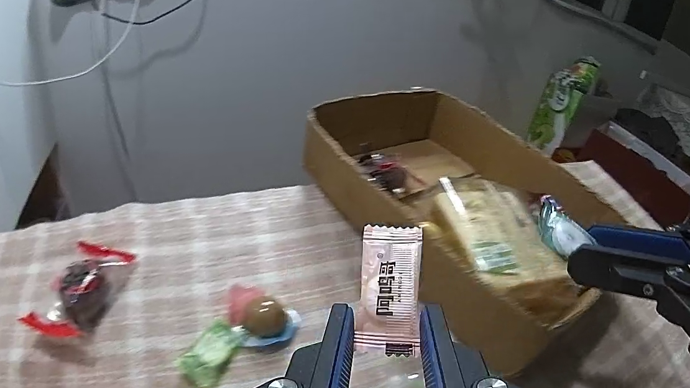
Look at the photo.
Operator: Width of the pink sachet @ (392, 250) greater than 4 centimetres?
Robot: no
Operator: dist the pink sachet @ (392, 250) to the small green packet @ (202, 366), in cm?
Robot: 13 centimetres
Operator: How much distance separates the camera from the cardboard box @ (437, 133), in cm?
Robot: 41 centimetres
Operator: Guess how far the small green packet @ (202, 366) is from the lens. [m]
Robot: 0.18 metres
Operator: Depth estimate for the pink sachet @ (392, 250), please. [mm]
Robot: 134 millimetres
